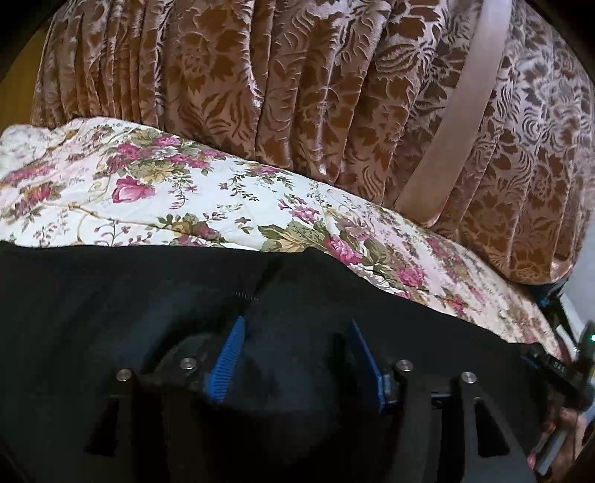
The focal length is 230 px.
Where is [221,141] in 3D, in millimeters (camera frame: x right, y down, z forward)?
(-149, -234, 398)

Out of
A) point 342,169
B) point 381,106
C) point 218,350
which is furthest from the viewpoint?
point 342,169

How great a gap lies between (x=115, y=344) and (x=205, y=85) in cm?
42.2

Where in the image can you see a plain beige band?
(457, 123)

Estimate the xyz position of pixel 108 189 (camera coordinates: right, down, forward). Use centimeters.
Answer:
(-21.6, -8.0, 18.9)

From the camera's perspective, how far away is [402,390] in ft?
0.198

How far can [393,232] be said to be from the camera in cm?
37.5

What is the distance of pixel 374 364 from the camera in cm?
7.6

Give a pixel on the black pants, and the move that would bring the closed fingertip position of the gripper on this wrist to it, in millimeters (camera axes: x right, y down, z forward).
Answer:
(112, 297), offset (-96, -14, -41)

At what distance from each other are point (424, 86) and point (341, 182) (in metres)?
0.314

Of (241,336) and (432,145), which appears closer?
(241,336)

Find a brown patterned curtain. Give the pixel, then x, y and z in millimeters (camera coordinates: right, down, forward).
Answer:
(298, 93), at (4, -297, 333)

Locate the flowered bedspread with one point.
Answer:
[186, 193]

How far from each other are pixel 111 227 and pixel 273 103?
0.335 metres

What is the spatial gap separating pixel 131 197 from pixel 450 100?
554 mm

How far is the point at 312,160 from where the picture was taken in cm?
43.7

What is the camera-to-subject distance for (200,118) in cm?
35.5

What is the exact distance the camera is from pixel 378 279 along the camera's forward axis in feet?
0.757

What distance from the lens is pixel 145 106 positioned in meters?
0.313

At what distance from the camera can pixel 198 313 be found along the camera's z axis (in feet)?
0.347
